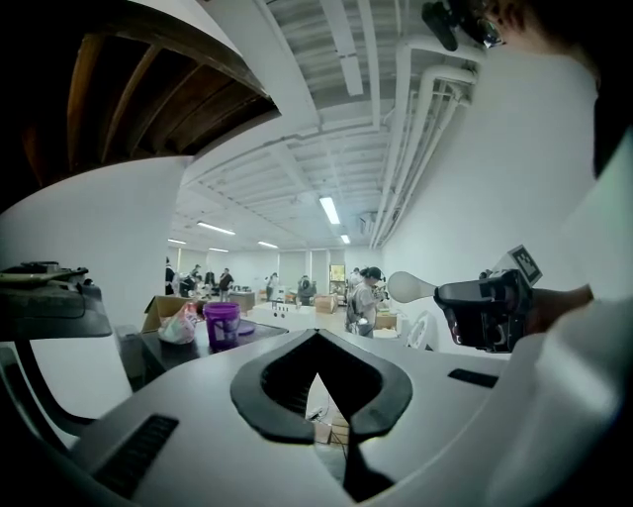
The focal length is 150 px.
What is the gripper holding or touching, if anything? Nothing that can be seen.
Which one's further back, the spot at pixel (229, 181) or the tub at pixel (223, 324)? spot at pixel (229, 181)
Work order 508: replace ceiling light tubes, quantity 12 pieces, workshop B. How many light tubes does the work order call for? The work order calls for 12 pieces.
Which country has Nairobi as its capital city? Nairobi is the capital of Kenya.
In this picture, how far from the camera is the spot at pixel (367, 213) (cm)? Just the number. 335
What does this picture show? It is a wide-angle view from a gripper-mounted camera in a large white room, with people standing and working in the background.
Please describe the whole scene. A distorted fisheye view looks across a bright room with white walls, ceiling lights and white pipes overhead. A purple container, a plastic bag and a cardboard box sit on a dark surface to the left, and several people are further back. Pale gripper parts with a black opening fill the foreground, and a hand holds a black device on the right.
